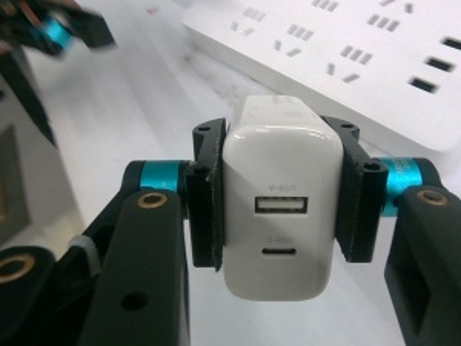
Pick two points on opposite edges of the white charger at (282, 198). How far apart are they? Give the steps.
Physical span ≈ 3.2 cm
Edges: (225, 198), (337, 198)
Span in the image = 337 − 225 = 112 px
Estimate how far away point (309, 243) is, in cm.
9.7
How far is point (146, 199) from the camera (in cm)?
7.8
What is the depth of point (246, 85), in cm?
24.8
